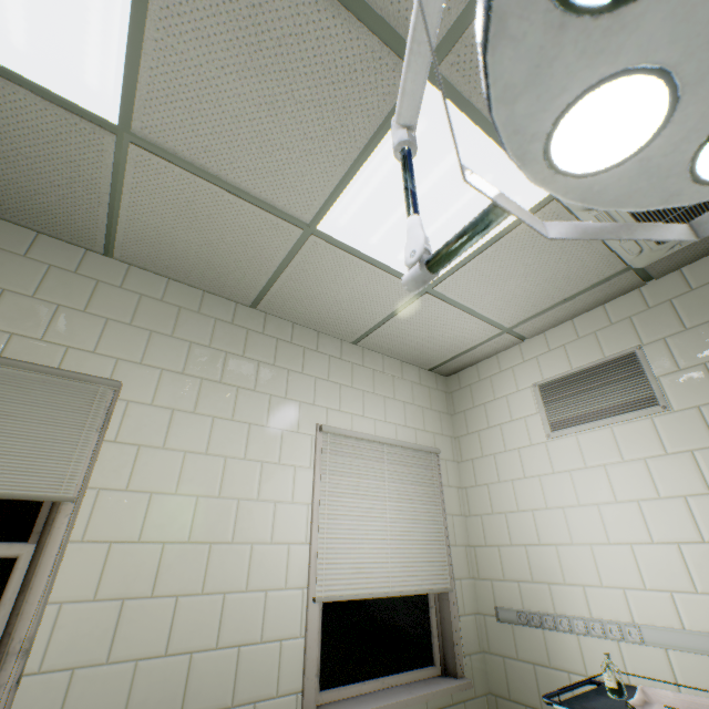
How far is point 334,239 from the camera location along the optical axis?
2271 mm

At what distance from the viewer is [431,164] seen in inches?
71.6

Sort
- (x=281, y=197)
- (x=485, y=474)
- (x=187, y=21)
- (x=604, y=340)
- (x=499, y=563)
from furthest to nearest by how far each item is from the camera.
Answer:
(x=485, y=474)
(x=499, y=563)
(x=604, y=340)
(x=281, y=197)
(x=187, y=21)

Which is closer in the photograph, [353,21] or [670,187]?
[670,187]

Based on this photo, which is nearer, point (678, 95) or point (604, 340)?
point (678, 95)

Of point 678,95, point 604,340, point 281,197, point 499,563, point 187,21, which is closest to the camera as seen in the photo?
point 678,95

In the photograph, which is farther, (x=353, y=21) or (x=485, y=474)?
(x=485, y=474)

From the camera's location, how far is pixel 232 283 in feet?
8.58

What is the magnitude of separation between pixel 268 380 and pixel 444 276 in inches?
60.3

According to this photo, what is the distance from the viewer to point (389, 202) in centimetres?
201

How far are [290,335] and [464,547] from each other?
245 cm

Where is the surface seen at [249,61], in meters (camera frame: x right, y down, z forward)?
(-0.42, -1.19, 1.44)

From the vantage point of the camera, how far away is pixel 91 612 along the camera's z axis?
1.69 meters

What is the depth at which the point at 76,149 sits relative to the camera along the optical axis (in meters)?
1.75

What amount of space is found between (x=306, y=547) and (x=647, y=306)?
2976 millimetres

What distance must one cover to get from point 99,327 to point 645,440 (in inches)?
143

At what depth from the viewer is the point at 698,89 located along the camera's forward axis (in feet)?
1.33

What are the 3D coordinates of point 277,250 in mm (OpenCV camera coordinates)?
(-507, -683, 2336)

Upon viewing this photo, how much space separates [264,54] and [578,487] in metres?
3.22

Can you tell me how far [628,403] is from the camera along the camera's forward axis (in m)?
2.51

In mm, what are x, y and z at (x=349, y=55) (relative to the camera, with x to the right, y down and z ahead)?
(-20, -1196, 1420)

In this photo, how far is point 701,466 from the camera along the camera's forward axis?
2123 millimetres

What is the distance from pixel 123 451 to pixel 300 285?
5.04 ft
